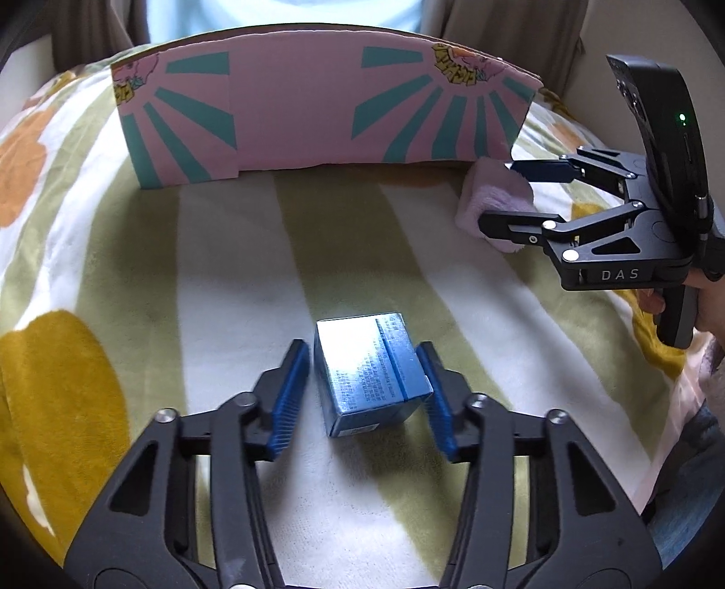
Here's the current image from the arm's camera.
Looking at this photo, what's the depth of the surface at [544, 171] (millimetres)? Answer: 171 mm from the camera.
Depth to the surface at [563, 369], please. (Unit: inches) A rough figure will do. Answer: 5 in, roughly.
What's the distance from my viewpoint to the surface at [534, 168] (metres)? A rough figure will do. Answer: Approximately 0.18 m.
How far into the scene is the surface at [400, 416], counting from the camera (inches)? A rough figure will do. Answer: Approximately 4 in.
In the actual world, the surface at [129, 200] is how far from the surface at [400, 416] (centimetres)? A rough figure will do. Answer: Roughly 21 cm in a straight line.
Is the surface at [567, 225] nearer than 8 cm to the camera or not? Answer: No.
